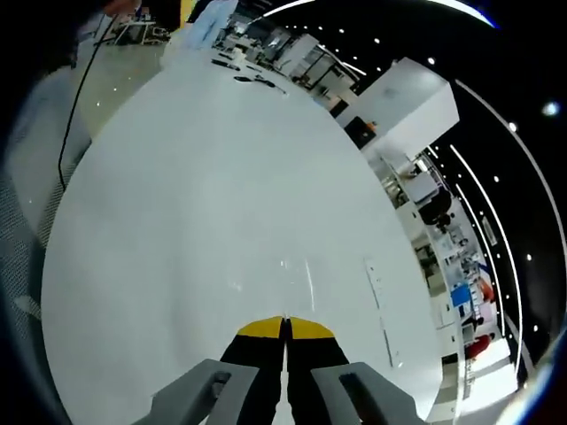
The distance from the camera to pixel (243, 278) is 0.22m.
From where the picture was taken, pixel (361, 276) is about 0.38m away.
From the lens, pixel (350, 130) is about 2.31m away.
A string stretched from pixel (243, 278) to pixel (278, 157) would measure 0.30m.
